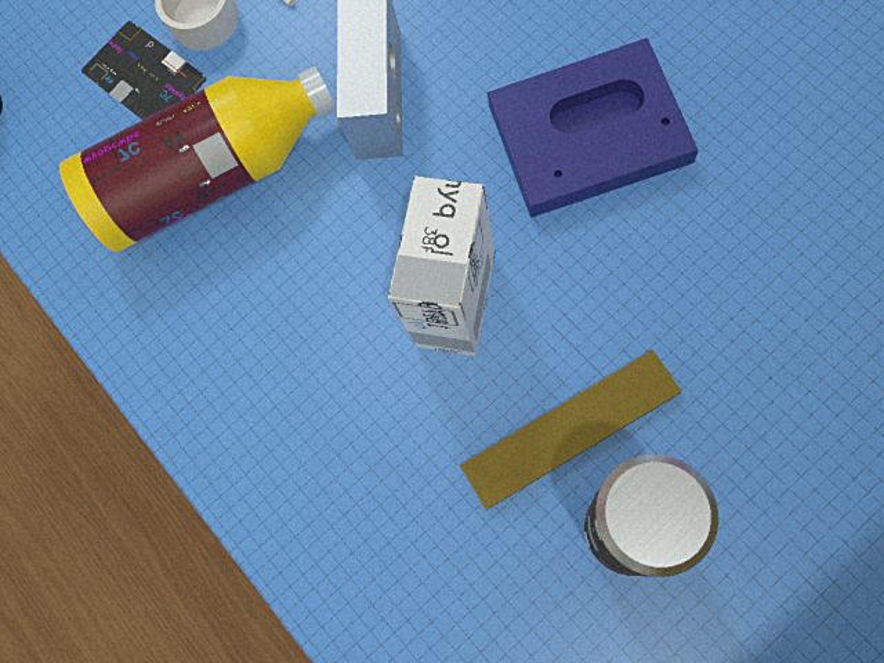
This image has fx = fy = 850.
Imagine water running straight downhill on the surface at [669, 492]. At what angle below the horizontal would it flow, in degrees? Approximately 0 degrees.
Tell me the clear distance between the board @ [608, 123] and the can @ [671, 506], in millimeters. Approximately 180 millimetres.
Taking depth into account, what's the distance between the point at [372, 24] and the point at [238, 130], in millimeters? Approximately 111 millimetres.
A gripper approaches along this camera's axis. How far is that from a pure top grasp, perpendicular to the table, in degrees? Approximately 17 degrees.
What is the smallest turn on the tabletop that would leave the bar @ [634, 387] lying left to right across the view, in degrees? Approximately 30 degrees.
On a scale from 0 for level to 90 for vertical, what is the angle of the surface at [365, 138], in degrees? Approximately 90 degrees.
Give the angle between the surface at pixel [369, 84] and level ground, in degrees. Approximately 0 degrees.
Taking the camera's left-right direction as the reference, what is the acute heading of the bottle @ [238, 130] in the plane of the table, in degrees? Approximately 27 degrees.
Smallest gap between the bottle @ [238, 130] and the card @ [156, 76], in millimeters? Approximately 30 millimetres.
